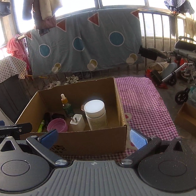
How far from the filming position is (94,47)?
1452mm

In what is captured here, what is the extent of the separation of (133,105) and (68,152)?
0.916 ft

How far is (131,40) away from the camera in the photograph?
4.437 feet

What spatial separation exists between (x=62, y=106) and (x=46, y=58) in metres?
1.440

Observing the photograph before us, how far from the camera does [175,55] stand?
107.8cm

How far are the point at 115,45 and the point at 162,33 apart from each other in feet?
2.468

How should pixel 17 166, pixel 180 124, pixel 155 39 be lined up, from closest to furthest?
pixel 17 166 → pixel 180 124 → pixel 155 39

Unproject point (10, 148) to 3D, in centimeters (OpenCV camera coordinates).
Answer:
(-6.6, 3.7, 6.0)

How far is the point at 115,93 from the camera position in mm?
377

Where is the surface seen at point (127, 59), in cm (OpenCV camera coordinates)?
(41.7, -54.9, 152.4)

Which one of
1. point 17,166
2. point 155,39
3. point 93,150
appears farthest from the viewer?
point 155,39

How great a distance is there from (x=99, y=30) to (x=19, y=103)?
1378 mm

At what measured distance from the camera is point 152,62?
5.068 feet

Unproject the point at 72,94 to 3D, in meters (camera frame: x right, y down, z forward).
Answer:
(-0.093, -0.014, 0.412)

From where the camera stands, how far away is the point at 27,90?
1.621m

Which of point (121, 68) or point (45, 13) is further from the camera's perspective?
point (121, 68)

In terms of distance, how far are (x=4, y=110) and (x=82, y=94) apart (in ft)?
3.523

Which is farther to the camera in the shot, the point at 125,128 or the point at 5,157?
the point at 125,128

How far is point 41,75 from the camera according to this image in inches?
67.30

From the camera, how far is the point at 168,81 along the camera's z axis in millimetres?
1279

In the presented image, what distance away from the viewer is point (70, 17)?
3.979 feet

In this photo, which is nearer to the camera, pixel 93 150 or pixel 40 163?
pixel 40 163

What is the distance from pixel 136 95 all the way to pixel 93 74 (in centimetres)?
137.1
